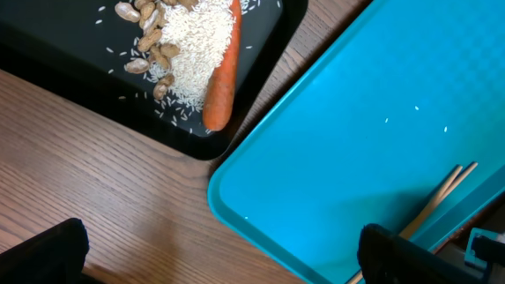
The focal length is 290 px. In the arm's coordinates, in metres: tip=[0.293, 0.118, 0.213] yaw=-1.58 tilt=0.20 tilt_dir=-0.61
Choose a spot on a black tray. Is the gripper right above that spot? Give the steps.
Black tray: pixel (53, 53)
Where the gripper would land: (200, 108)
Offset right in the image ≈ -0.139 m
Offset up in the image ≈ 0.053 m
Image right, in the arm's axes = (cos(yaw), sin(yaw)) = (cos(-1.58), sin(-1.58)) = (-0.009, -1.000)
Image up, in the arm's axes = (-sin(yaw), cos(yaw)) = (1.000, -0.009)
Move = offset right × image right + offset up × image up = -0.139 × (-0.009, -1.000) + 0.053 × (1.000, -0.009) = (0.054, 0.139) m
Goal = tip + move = (0.293, 0.118) + (0.054, 0.139) = (0.347, 0.257) m
Length of the move = √(0.054² + 0.139²) = 0.149 m
Lined up (within 0.02 m)? 0.149 ≥ 0.02, so no
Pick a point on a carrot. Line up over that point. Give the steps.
Carrot: pixel (219, 95)
Where the gripper would land: (200, 108)
Offset right in the image ≈ 0.019 m
Offset up in the image ≈ 0.014 m
Image right, in the arm's axes = (cos(yaw), sin(yaw)) = (cos(-1.58), sin(-1.58)) = (-0.009, -1.000)
Image up, in the arm's axes = (-sin(yaw), cos(yaw)) = (1.000, -0.009)
Move = offset right × image right + offset up × image up = 0.019 × (-0.009, -1.000) + 0.014 × (1.000, -0.009) = (0.014, -0.019) m
Goal = tip + move = (0.293, 0.118) + (0.014, -0.019) = (0.307, 0.099) m
Length of the move = √(0.014² + (-0.019)²) = 0.024 m
Already lined up (within 0.02 m)? 0.024 ≥ 0.02, so no
